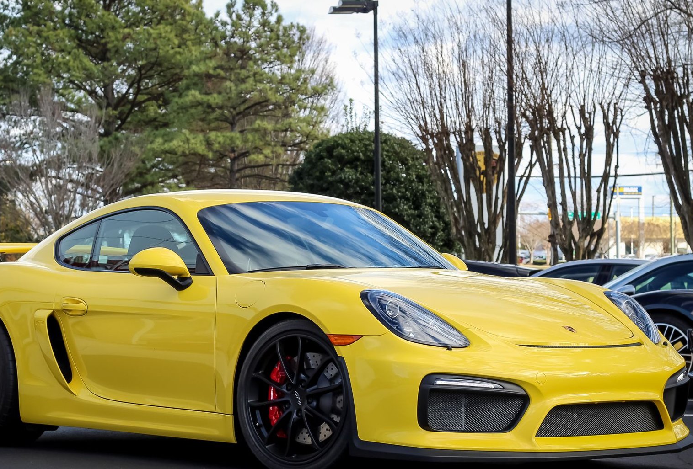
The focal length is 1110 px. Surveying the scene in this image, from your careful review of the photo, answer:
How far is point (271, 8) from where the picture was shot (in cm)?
4444

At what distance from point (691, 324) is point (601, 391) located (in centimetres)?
695

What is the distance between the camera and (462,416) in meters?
4.78

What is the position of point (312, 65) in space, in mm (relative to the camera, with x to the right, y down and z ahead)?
(-1438, -7086, 46514)

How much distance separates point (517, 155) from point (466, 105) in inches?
70.2

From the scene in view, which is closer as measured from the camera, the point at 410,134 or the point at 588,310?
the point at 588,310

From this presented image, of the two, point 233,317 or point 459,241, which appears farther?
point 459,241

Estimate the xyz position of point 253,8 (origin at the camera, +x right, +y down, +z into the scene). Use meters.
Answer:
(-3.70, -8.97, 44.08)

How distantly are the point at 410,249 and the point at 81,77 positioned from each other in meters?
39.5

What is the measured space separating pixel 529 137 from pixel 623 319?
874 inches

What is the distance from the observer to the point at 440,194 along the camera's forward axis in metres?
31.3

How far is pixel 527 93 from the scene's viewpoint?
26.4 meters

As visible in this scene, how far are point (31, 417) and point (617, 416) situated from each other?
10.8 ft

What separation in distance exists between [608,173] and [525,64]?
3.48 metres

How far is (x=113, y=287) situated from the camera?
601 cm

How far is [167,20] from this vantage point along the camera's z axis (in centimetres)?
4700

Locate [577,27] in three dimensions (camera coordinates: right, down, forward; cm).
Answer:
(496, -445, 2409)

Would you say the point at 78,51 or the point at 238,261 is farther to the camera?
the point at 78,51

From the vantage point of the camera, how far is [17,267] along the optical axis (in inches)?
260

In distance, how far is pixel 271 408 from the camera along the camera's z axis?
17.2 feet

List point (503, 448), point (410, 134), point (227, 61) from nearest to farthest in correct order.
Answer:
point (503, 448)
point (410, 134)
point (227, 61)

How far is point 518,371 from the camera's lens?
4771mm

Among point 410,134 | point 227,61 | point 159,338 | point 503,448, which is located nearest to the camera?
point 503,448
